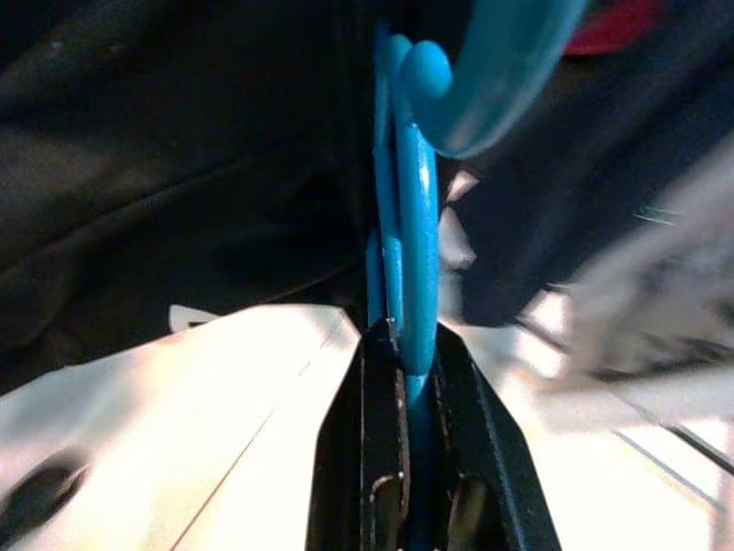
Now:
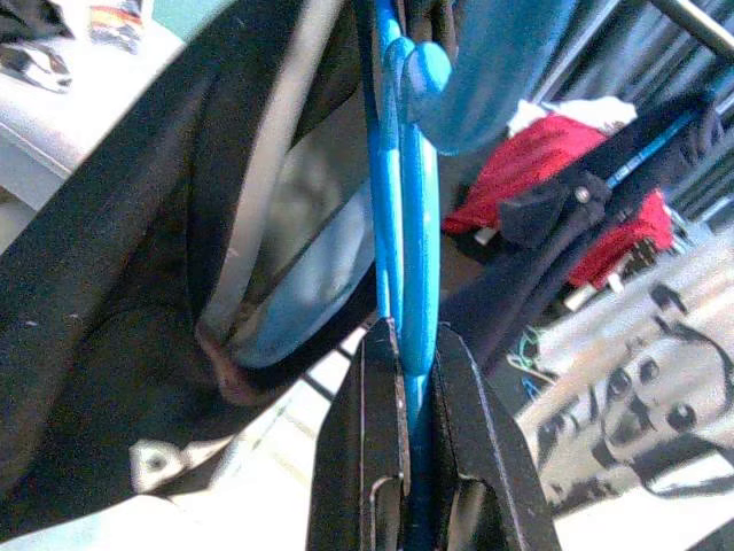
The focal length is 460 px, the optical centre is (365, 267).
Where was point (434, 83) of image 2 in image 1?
on the gripper
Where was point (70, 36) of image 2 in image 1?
out of view
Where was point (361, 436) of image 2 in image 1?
on the gripper
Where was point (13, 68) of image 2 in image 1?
out of view
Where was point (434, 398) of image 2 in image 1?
on the gripper
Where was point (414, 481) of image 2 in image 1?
on the gripper
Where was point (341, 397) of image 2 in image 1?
on the gripper
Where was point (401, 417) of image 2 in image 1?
on the gripper
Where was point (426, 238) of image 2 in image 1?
moved
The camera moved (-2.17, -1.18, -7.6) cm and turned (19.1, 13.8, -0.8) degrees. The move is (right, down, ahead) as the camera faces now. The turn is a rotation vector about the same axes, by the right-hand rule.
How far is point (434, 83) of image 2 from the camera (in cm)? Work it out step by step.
Same point in image 1: it moves with the camera, so can't triangulate
Depth by eye ≈ 6.6 cm
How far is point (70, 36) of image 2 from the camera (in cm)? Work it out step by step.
Same point in image 1: out of view, so can't triangulate
Depth by eye ≈ 88.3 cm
